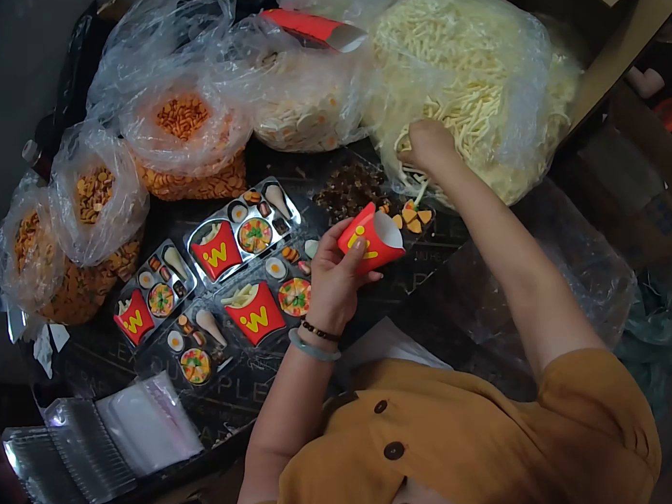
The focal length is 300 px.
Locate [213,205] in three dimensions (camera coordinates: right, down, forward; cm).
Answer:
(-22.7, -8.1, 50.6)

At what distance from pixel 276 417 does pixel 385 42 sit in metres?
0.601

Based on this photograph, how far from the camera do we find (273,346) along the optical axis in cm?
43.4

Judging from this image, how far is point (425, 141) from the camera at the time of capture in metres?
0.404

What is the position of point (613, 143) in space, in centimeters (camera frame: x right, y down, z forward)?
(84.3, -33.8, 56.3)

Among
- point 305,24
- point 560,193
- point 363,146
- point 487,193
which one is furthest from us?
point 560,193

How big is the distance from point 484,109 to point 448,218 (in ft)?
0.676

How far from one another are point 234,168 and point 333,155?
0.593ft

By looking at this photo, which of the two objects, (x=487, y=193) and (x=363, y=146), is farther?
(x=363, y=146)

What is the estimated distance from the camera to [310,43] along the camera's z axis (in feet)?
1.518

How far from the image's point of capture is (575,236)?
708 millimetres

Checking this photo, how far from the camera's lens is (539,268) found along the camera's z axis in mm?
277

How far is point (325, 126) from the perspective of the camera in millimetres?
458

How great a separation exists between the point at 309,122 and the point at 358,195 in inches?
5.63

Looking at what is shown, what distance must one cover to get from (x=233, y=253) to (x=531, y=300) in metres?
0.425

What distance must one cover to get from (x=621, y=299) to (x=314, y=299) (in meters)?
0.920

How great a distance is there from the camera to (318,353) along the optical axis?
33.4 centimetres

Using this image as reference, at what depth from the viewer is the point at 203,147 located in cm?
39.6

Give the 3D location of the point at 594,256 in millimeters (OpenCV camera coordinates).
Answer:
(818, 24, 679)

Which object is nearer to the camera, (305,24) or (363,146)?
(305,24)

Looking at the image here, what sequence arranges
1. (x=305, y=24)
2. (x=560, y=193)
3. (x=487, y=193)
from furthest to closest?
(x=560, y=193)
(x=305, y=24)
(x=487, y=193)

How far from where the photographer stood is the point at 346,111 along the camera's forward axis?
429mm

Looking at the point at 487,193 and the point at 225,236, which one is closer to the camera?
the point at 487,193
